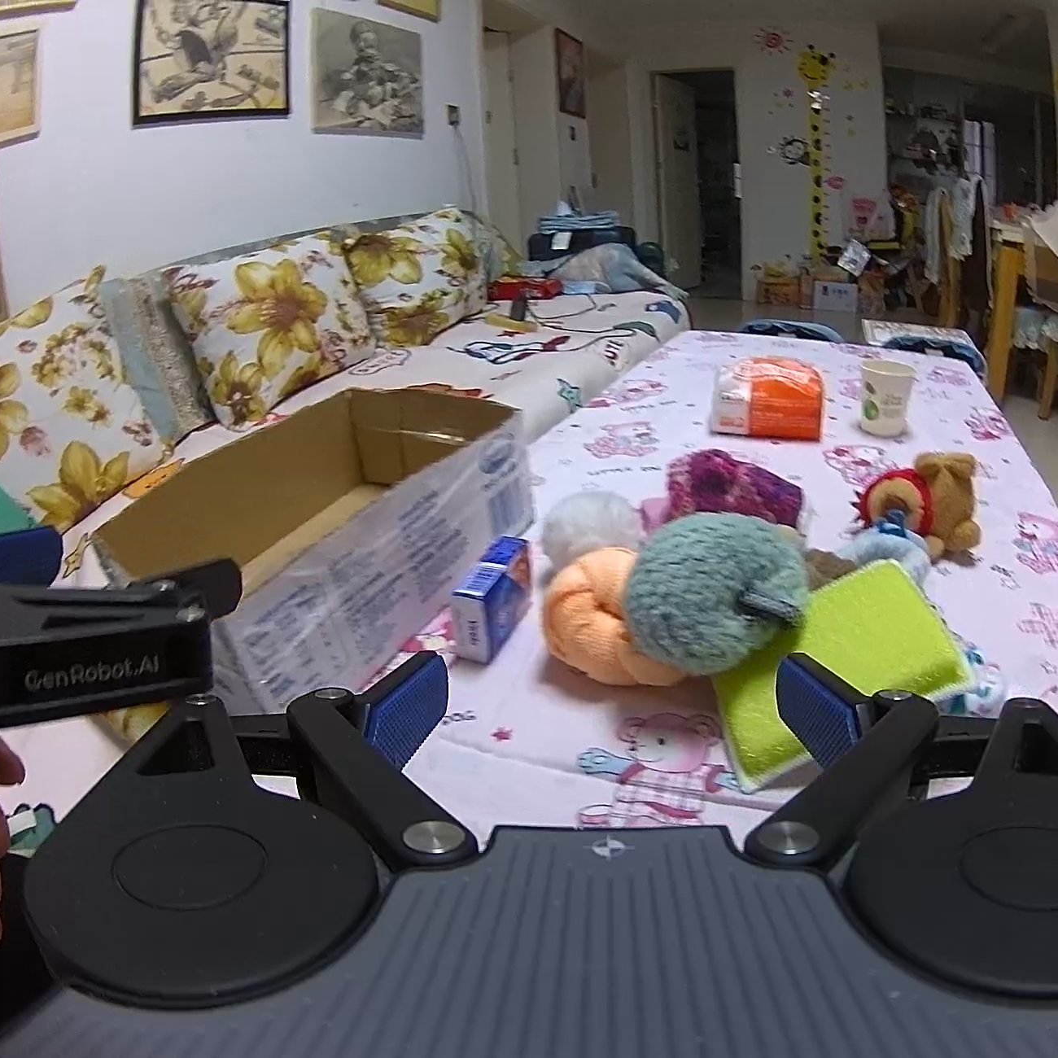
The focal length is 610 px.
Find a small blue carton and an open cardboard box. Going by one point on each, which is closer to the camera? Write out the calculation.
Small blue carton: pixel (489, 599), depth ~ 31.6 cm
Open cardboard box: pixel (322, 505), depth ~ 49.8 cm
Depths: 31.6 < 49.8
Closer to the camera: small blue carton
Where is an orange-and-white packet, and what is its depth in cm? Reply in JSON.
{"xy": [769, 400], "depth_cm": 60.7}
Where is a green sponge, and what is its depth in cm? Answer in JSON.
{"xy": [850, 652], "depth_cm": 25.6}
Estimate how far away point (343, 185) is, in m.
1.533
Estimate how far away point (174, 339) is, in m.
0.969
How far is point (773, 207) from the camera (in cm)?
386.8
